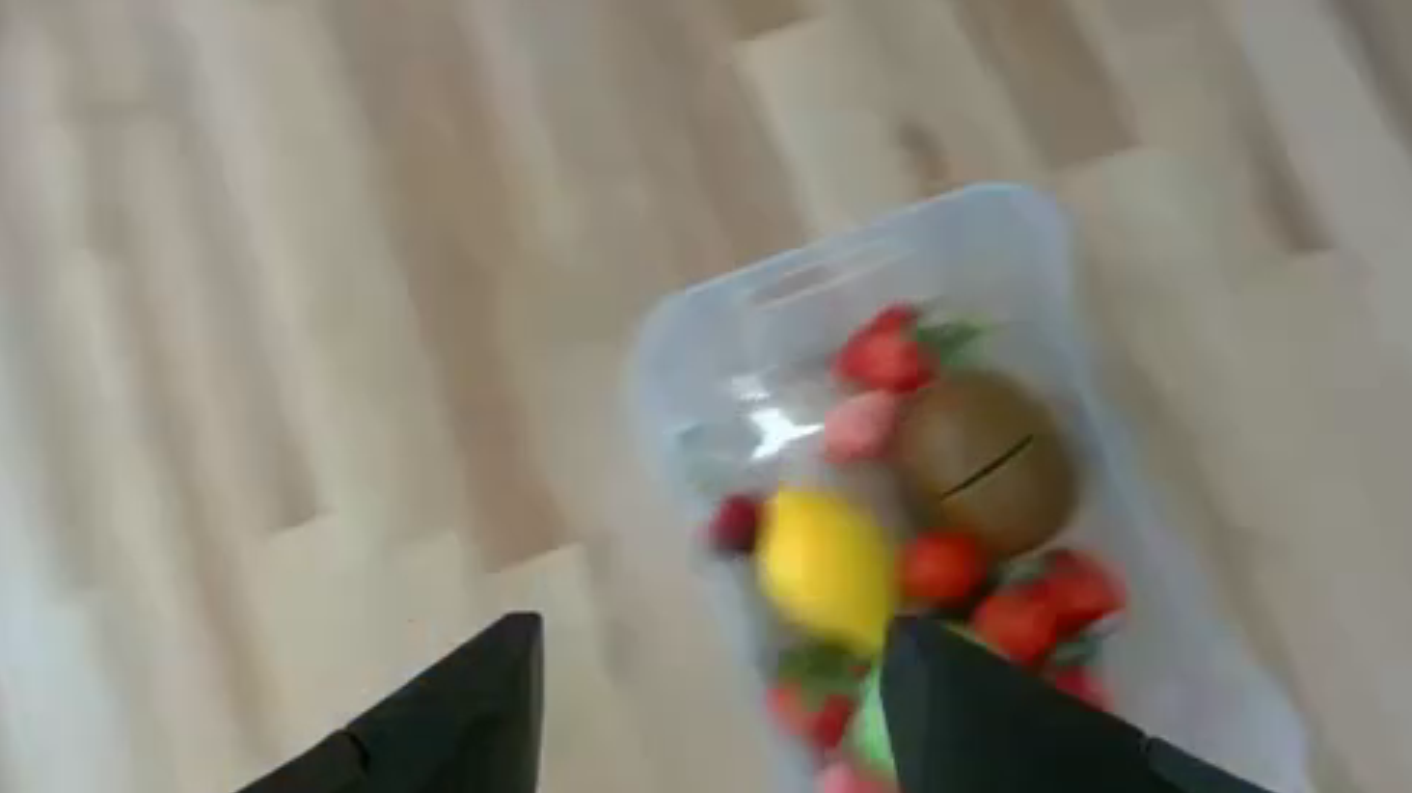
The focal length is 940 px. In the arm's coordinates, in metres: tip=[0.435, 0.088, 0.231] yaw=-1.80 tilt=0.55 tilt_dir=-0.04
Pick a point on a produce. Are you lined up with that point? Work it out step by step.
Produce: at (823, 548)
Going straight down, the gripper lands at: (755, 677)
Gap right in the image ≈ 0.024 m
Gap up in the image ≈ 0.042 m
Image right, in the arm's axes = (cos(yaw), sin(yaw)) = (cos(-1.80), sin(-1.80)) = (-0.227, -0.974)
Image up, in the arm's axes = (-sin(yaw), cos(yaw)) = (0.974, -0.227)
Move = gap right × image right + gap up × image up = 0.024 × (-0.227, -0.974) + 0.042 × (0.974, -0.227) = (0.035, -0.033) m
New position = tip + move = (0.435, 0.088) + (0.035, -0.033) = (0.470, 0.055) m
Length of the move = √(0.035² + (-0.033)²) = 0.048 m
Lined up (within 0.02 m)? 0.048 ≥ 0.02, so no
